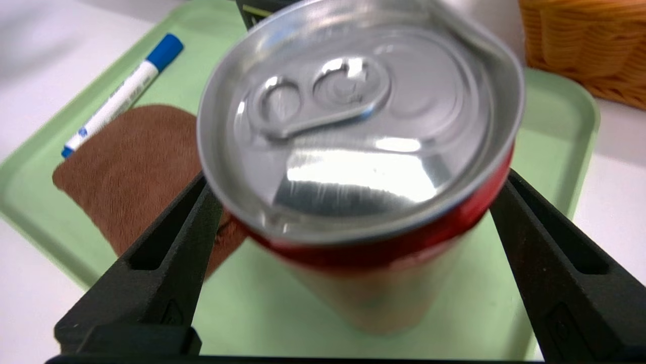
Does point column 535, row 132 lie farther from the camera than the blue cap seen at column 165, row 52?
No.
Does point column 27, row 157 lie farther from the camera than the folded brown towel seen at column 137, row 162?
Yes.
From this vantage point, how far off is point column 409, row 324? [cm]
~16.1 cm.
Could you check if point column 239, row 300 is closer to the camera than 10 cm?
No.
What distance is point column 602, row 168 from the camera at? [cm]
~19.7 cm.
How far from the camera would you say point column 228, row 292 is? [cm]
~19.3 cm.
